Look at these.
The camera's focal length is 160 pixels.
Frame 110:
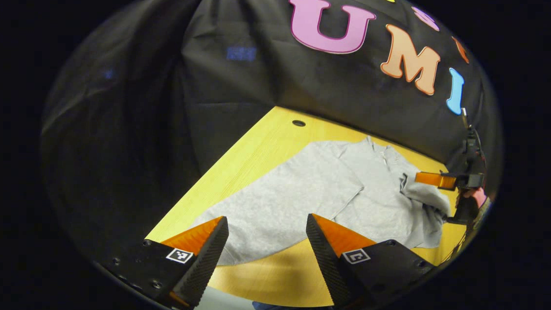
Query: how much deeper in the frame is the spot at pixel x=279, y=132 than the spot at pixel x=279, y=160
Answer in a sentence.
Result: Along the depth axis, the spot at pixel x=279, y=132 lies beyond the spot at pixel x=279, y=160 by 11.8 cm.
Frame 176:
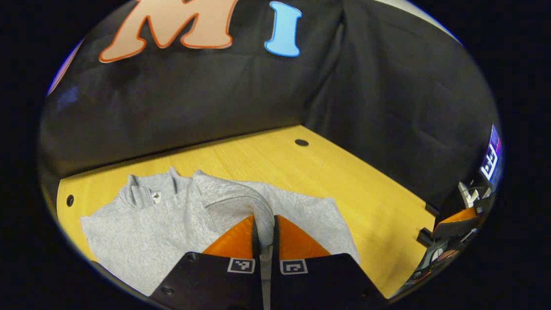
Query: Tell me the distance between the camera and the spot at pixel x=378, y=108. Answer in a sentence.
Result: The spot at pixel x=378, y=108 sits 43.4 cm from the camera.
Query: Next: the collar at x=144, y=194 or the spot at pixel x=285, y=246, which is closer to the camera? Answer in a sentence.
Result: Comparing the collar at x=144, y=194 with the spot at pixel x=285, y=246, the nearer to the camera is the spot at pixel x=285, y=246.
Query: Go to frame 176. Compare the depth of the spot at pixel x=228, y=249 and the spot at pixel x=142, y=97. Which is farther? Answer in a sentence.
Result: Depth comparison of the spot at pixel x=228, y=249 and the spot at pixel x=142, y=97: the farther is the spot at pixel x=142, y=97.
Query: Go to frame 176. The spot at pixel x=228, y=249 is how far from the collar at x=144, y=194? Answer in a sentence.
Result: Between the collar at x=144, y=194 and the spot at pixel x=228, y=249, the distance is 26.7 cm.
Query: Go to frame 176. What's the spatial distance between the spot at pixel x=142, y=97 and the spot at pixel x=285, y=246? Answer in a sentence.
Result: Going straight from the spot at pixel x=142, y=97 to the spot at pixel x=285, y=246 covers 39.3 cm.
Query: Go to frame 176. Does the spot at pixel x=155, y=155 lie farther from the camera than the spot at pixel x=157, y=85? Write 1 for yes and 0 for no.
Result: 1
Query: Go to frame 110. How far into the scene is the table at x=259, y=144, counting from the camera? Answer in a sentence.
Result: The scene depth at the table at x=259, y=144 is 43.8 cm.
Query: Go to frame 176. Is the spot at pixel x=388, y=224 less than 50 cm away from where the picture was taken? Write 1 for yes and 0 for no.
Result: 1
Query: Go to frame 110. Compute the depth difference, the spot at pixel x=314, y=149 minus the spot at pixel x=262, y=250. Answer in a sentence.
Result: The extra depth of the spot at pixel x=314, y=149 over the spot at pixel x=262, y=250 is 23.6 cm.
